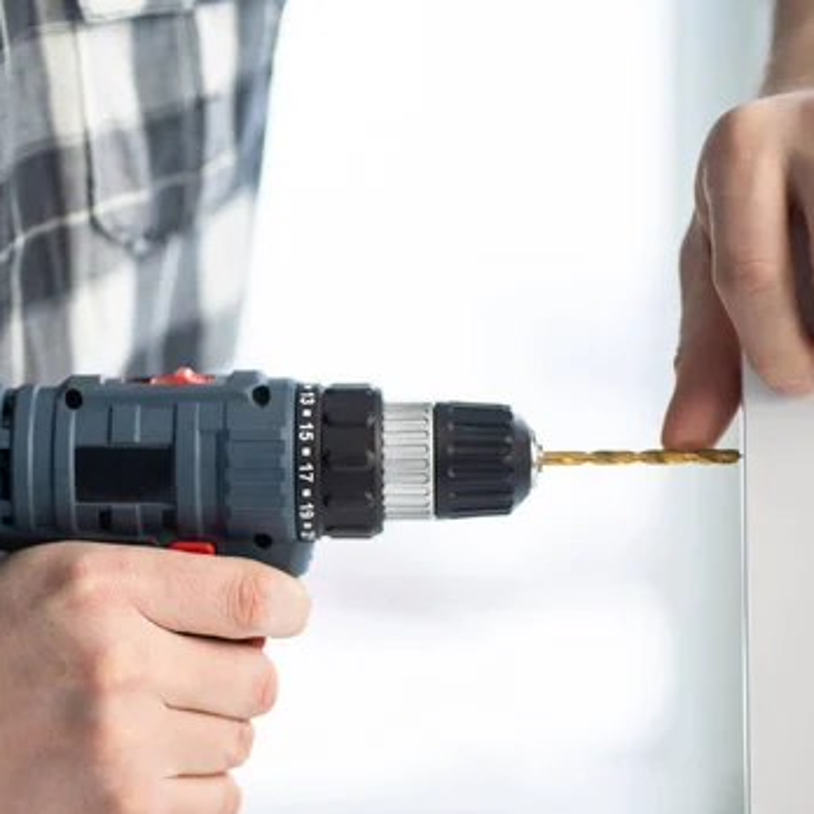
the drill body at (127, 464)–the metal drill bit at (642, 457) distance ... 156 millimeters
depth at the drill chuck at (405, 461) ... 659 millimeters
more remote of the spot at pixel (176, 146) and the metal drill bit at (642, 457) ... the spot at pixel (176, 146)
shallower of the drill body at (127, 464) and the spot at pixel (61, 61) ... the drill body at (127, 464)
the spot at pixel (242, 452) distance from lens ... 663 millimeters
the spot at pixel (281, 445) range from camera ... 661 millimeters
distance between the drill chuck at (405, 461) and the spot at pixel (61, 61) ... 217 millimeters
